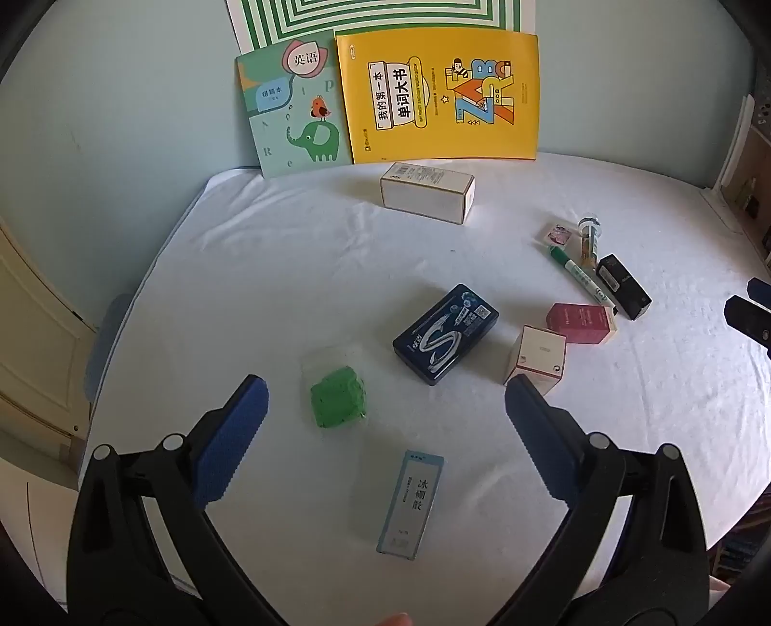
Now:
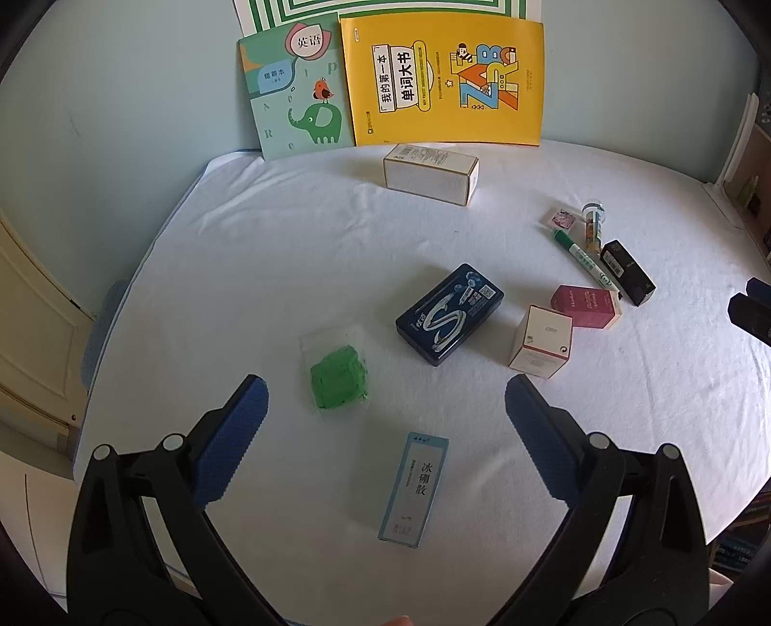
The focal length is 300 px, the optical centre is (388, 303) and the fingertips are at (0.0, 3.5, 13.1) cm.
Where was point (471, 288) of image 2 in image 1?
[466, 308]
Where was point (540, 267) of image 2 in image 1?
[536, 285]
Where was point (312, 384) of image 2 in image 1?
[312, 404]
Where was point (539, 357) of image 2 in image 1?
[533, 376]
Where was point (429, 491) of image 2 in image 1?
[425, 506]
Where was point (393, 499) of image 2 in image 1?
[391, 514]
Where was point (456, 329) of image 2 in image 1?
[451, 349]
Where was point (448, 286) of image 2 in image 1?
[444, 307]
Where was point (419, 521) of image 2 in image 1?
[415, 535]
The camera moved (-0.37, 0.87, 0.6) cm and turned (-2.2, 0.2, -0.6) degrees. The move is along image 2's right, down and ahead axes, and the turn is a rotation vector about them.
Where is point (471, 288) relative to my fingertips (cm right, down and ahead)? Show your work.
Same point in image 1: (466, 308)
Lens distortion: small
Without the rotation = (466, 308) rotated by (2.2, -0.2, 0.6) degrees = (465, 297)
Shift in y = 297 - 288 = 9 px, too small to triangulate
Depth ~ 27.5 cm
Right of the camera ~ 7.8 cm
Down from the camera ~ -1.5 cm
Offset = (right, down, depth) - fingertips = (7.8, -1.5, 27.5) - (0.0, 3.5, 13.1) = (7.8, -5.0, 14.4) cm
Between the fingers? no
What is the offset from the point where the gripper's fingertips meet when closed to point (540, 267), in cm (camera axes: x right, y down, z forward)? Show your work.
Same point in image 1: (536, 285)
Lens distortion: too large to triangulate
Depth ~ 29.7 cm
Right of the camera ~ 16.7 cm
Down from the camera ~ -3.9 cm
Offset = (right, down, depth) - fingertips = (16.7, -3.9, 29.7) - (0.0, 3.5, 13.1) = (16.7, -7.4, 16.6) cm
Between the fingers? no
